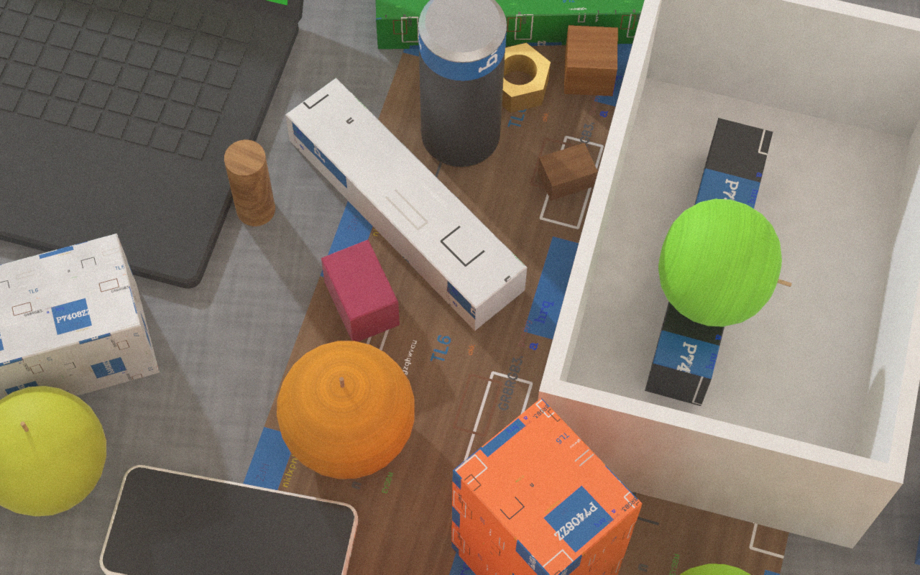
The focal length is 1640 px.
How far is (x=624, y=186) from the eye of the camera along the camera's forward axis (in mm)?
1087

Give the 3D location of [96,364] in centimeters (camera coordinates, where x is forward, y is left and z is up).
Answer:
(99.2, 21.9, -4.6)

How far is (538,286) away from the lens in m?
1.059

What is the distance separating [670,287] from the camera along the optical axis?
956mm

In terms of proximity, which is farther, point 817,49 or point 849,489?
point 817,49

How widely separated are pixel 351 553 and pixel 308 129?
0.277m

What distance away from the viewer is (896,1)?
115.7 centimetres

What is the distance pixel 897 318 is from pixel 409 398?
0.292m

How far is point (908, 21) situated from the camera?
1.005m

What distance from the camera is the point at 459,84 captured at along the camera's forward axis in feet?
3.281

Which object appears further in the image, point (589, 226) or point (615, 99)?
point (615, 99)

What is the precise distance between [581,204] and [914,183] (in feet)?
0.697

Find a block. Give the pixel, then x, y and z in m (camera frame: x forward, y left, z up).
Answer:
[361, 291], at (1.016, 0.061, -0.002)

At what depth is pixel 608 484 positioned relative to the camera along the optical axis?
85.4cm

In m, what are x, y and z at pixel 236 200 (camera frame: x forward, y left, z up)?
(1.052, 0.143, 0.056)

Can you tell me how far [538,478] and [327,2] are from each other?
443mm

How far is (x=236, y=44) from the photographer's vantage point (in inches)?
44.15

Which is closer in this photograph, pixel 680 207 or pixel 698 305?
pixel 698 305
